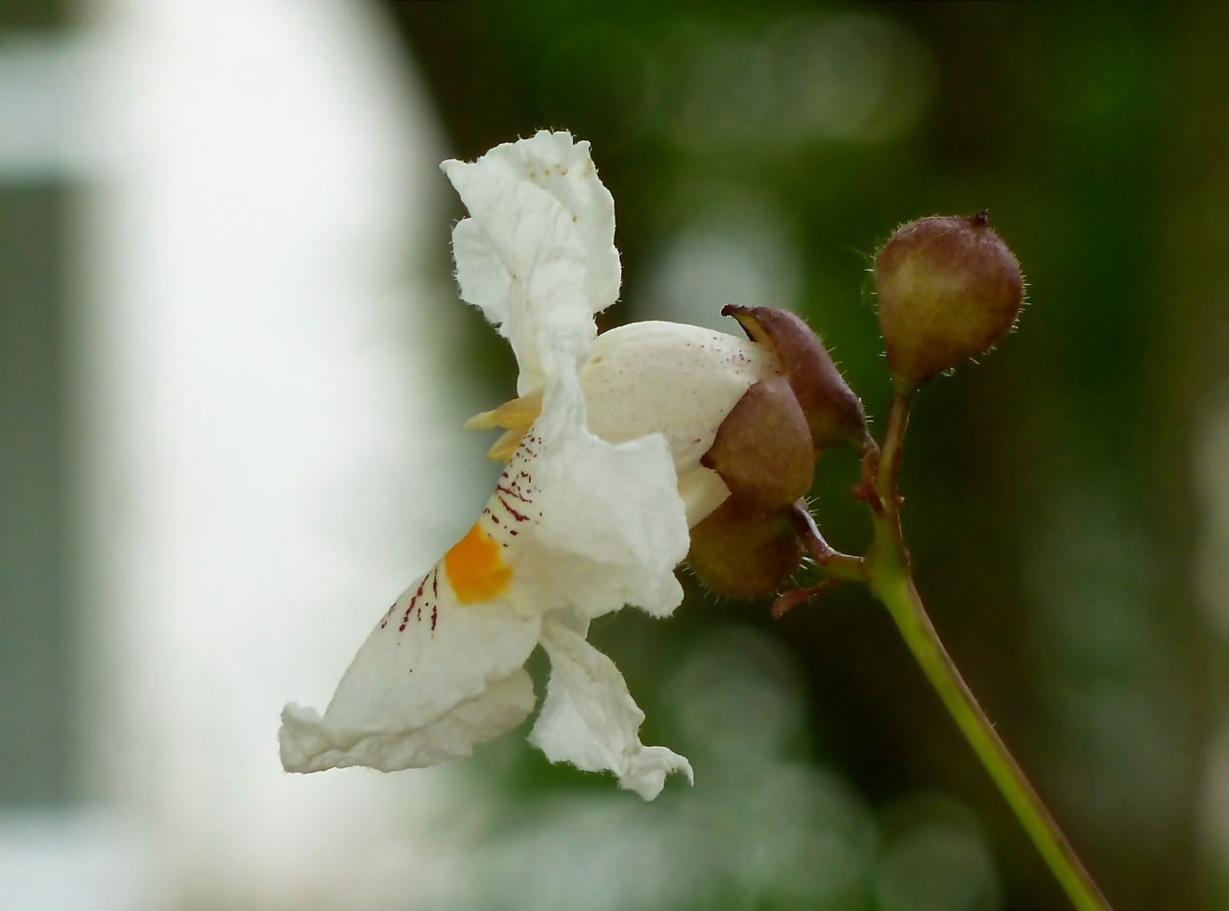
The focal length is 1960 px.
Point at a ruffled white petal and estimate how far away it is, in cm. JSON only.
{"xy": [535, 245], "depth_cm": 12.3}
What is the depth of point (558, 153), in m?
0.132
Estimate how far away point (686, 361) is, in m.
0.126
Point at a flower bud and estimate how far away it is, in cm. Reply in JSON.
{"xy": [944, 296], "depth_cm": 12.4}
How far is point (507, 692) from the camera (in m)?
0.127
